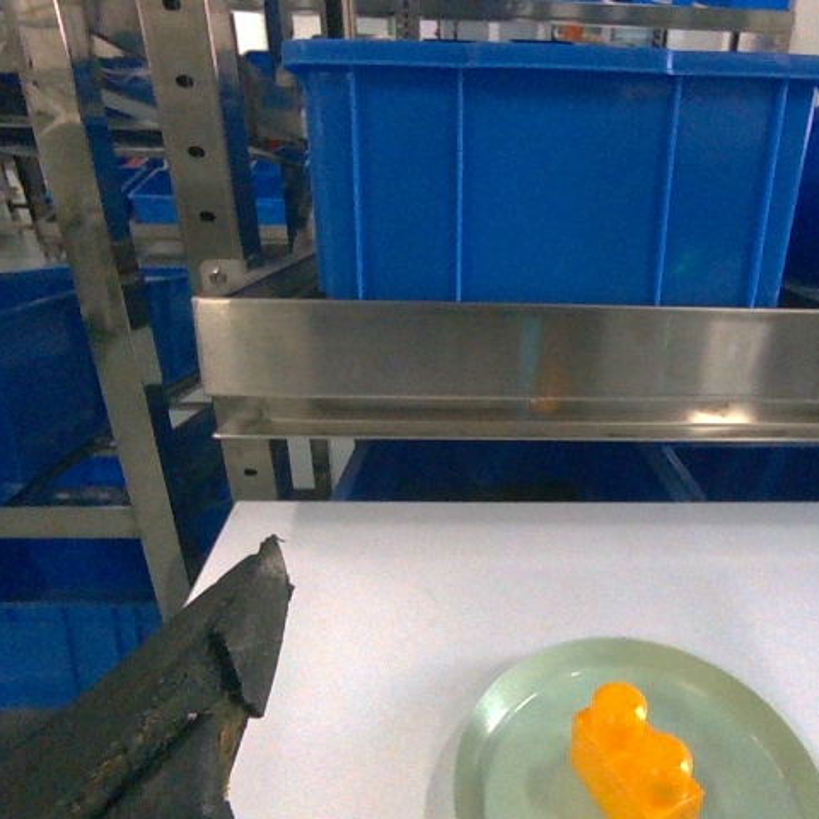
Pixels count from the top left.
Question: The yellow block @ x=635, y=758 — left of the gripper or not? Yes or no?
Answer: No.

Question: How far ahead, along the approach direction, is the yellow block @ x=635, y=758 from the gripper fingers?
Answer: Approximately 11.3 cm.

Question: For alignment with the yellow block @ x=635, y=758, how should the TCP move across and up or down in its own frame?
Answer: Shift 5.4 cm right and 21.7 cm down.

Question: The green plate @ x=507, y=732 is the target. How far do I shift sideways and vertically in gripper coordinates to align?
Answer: The gripper should go 0.3 cm left and 26.0 cm down.

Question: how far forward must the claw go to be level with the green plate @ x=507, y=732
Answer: Still 15.7 cm.

